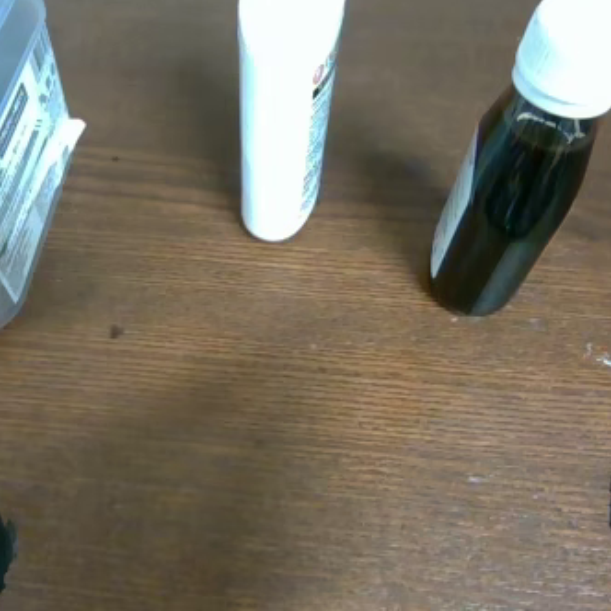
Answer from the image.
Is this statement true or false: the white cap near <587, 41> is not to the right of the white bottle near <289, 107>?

false

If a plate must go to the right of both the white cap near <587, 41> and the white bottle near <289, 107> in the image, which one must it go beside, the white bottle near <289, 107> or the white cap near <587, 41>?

the white cap

